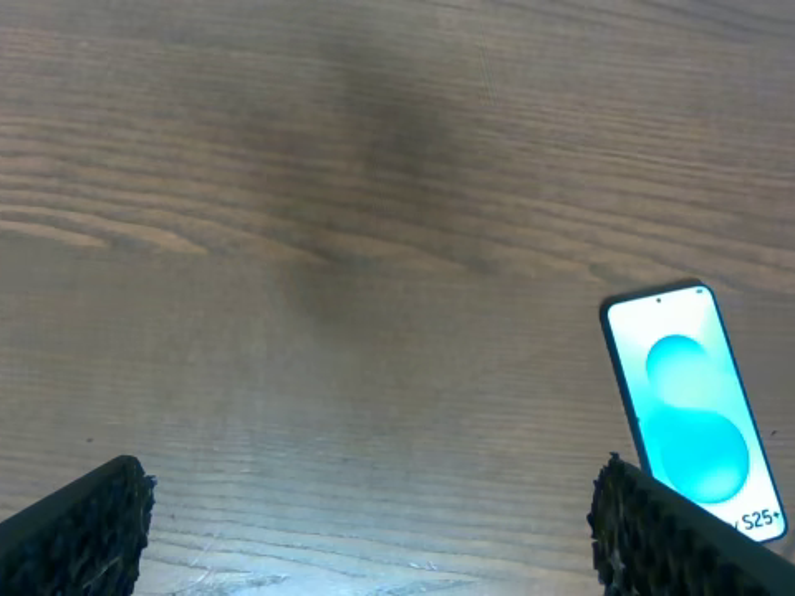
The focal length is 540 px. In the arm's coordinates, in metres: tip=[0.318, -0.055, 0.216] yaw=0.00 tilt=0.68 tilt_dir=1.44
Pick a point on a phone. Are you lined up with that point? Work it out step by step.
Phone: at (694, 431)
Going straight down, the gripper lands at: (335, 440)
Error right in the picture: about 0.214 m
Error up in the picture: about 0.006 m
Picture right, in the arm's axes = (cos(yaw), sin(yaw)) = (cos(0.00), sin(0.00)) = (1.000, 0.000)
Picture up, in the arm's axes = (-sin(yaw), cos(yaw)) = (0.000, 1.000)
Move = error right * picture right + error up * picture up = 0.214 * (1.000, 0.000) + 0.006 * (0.000, 1.000) = (0.214, 0.006) m
Goal = tip + move = (0.318, -0.055) + (0.214, 0.006) = (0.532, -0.049) m
Distance to move = sqrt(0.214^2 + 0.006^2) = 0.214 m
Lined up (within 0.02 m)? 0.214 >= 0.02, so no
